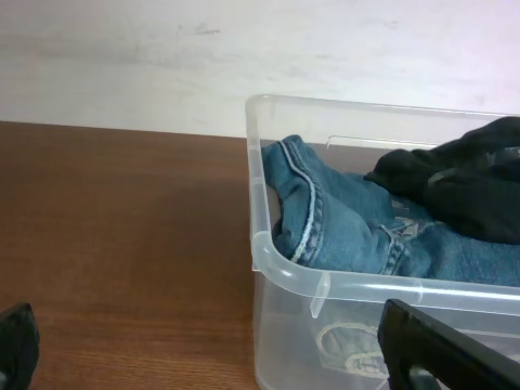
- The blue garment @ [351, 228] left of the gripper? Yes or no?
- no
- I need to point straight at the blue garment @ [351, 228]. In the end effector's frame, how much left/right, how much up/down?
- The in-plane displacement from the gripper axis to the blue garment @ [351, 228] amounts to 3.4 inches right and 1.5 inches down.
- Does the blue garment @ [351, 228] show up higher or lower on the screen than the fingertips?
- In the photo, the blue garment @ [351, 228] appears higher than the fingertips.
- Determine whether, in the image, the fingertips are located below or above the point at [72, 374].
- The fingertips appear above the point at [72, 374] in the image.
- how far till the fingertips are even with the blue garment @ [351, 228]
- Measured along the approach axis, the fingertips are short of the blue garment @ [351, 228] by 4.4 inches.
